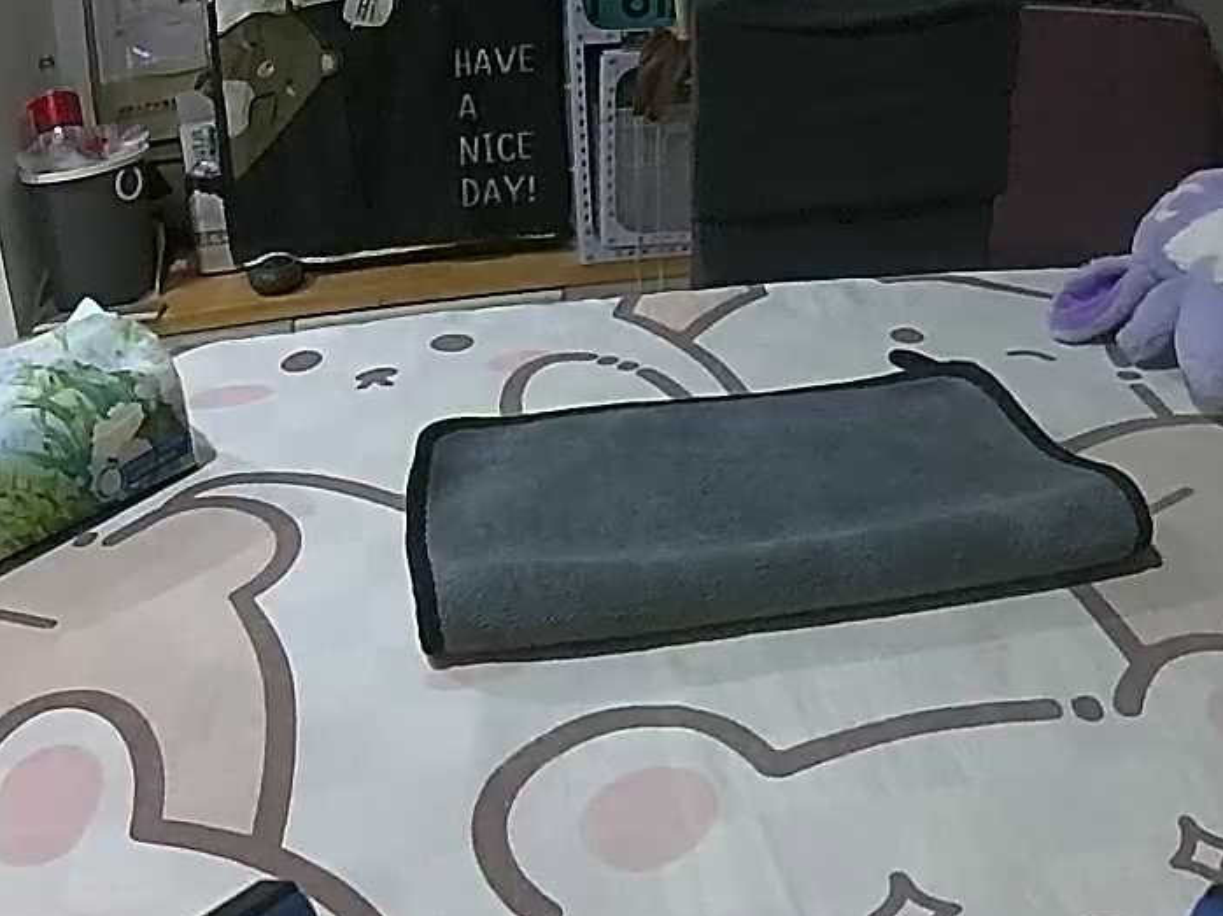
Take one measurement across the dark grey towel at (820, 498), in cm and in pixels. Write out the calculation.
Actual size ≈ 30.0 cm
Endpoints: (409, 550), (1099, 464)
Size in the image = √((1099 - 409)² + (550 - 464)²) = 695 px
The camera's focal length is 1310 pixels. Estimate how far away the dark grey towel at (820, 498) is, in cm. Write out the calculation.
Depth = focal length × actual size / size in the image = 1310 × 30.0 / 695 = 56.5 cm
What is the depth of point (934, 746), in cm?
44.8
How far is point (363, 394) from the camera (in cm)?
67.5
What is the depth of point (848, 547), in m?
0.51
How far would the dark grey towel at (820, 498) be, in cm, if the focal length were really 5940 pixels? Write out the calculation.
Depth = focal length × actual size / size in the image = 5940 × 30.0 / 695 = 256.4 cm
